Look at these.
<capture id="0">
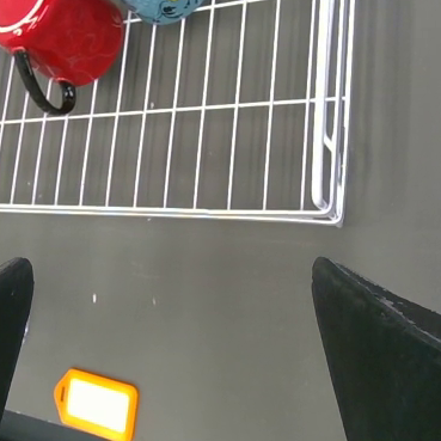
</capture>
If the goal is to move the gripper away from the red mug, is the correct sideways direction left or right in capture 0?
Right
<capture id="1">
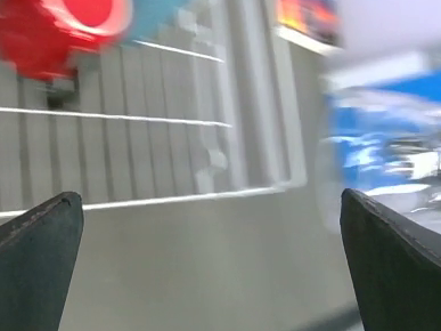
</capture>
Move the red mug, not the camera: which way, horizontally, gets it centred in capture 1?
Right
